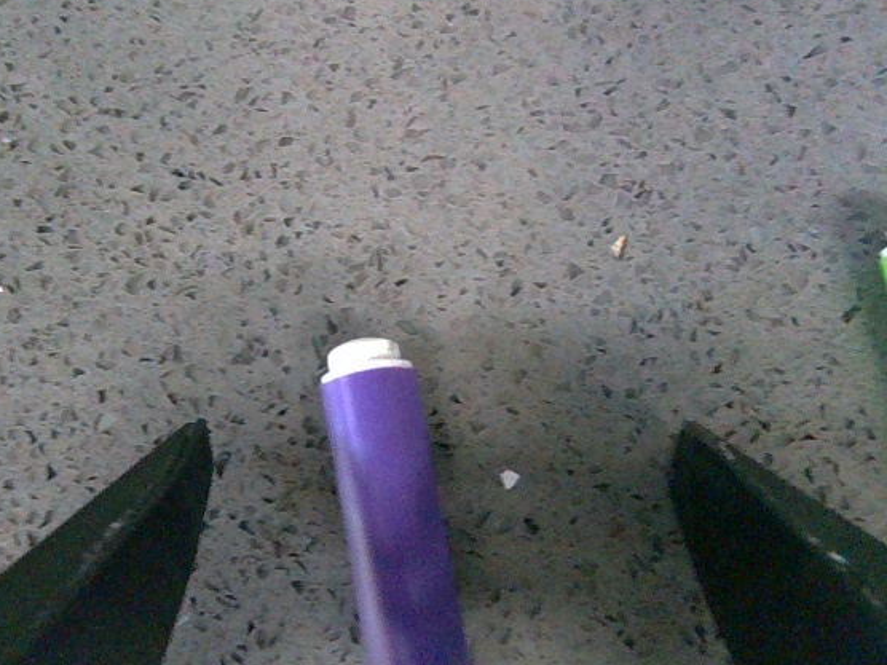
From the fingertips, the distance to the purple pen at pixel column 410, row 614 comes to 1.0 in.
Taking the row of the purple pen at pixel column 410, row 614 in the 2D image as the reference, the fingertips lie above it.
